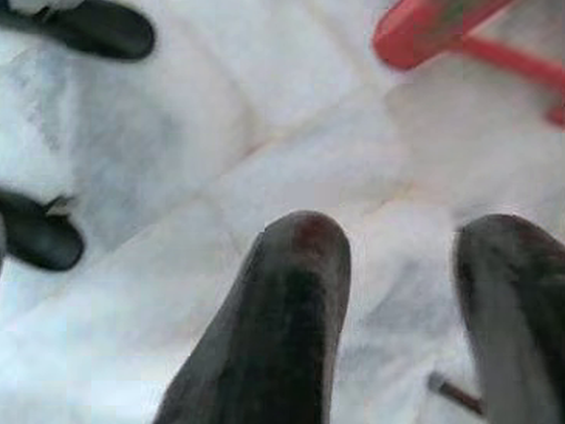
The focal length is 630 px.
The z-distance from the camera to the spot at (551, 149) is 81.0 cm.
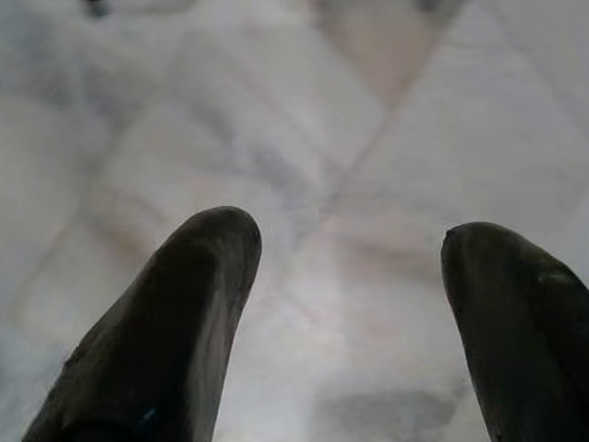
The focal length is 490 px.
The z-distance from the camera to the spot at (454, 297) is 9.7 cm.
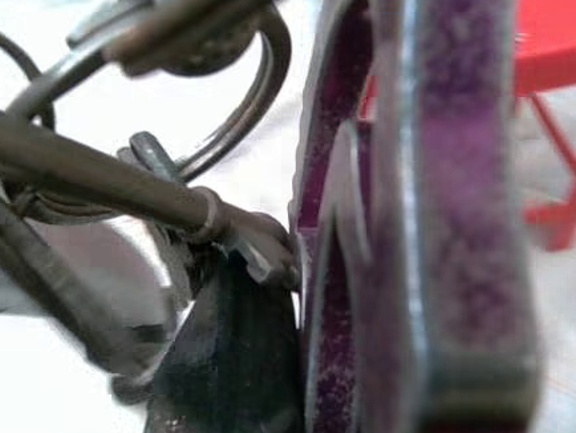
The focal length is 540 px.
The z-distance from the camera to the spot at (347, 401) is 6.1 cm.
